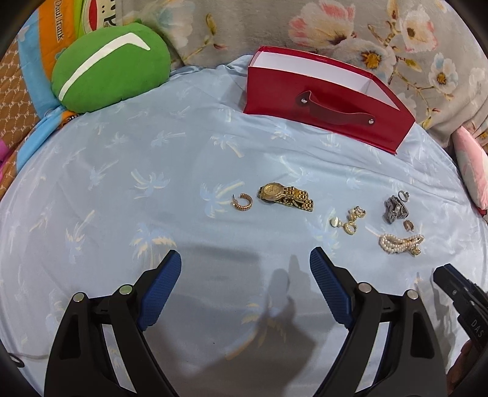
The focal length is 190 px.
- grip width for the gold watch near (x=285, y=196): 1.8 cm
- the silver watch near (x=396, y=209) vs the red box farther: the red box
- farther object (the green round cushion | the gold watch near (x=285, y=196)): the green round cushion
